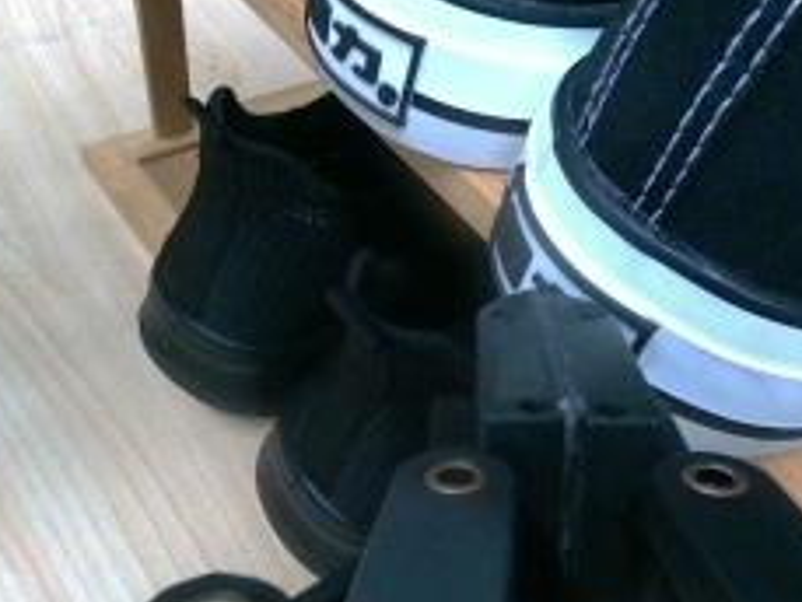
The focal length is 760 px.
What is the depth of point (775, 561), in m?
0.062
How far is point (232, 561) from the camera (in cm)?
27.8
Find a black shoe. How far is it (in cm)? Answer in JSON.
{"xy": [348, 428], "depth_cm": 23.0}
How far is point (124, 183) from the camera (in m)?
0.366
